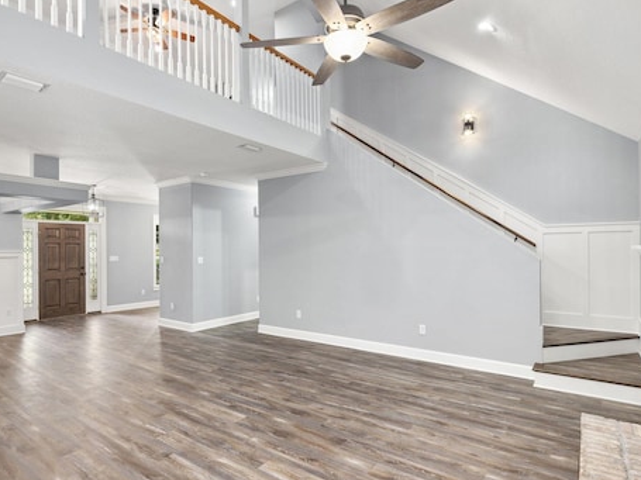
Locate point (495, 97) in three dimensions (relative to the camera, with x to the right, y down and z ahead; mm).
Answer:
(2362, -1933, 5456)

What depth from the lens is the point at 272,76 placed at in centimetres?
468

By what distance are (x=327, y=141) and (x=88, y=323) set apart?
18.9 ft

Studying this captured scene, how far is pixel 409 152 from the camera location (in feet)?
20.3

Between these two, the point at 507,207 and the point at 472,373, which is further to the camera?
the point at 507,207

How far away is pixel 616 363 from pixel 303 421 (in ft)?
10.8

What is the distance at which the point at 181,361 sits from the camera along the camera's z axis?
4.63 metres

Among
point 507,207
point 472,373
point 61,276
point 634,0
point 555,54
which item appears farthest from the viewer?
point 61,276

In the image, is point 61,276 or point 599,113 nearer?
point 599,113

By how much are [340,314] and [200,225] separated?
9.47 ft

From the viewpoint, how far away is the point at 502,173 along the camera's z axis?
540 centimetres

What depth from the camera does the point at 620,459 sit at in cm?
243

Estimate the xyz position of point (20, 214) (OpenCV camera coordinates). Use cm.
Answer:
(-525, -44, 641)

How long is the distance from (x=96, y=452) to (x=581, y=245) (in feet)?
18.0

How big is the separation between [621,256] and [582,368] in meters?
1.62

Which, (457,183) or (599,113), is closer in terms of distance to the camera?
(599,113)

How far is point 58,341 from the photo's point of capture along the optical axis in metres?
5.68

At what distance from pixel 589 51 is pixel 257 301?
617 centimetres

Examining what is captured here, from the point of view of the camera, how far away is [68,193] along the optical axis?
452 centimetres

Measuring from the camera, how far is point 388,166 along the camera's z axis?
5078 millimetres

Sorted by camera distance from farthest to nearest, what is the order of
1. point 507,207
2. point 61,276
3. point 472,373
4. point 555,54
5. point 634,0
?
point 61,276, point 507,207, point 472,373, point 555,54, point 634,0

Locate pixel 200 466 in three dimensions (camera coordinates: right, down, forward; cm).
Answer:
(-78, 146, 237)

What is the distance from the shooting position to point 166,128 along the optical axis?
146 inches
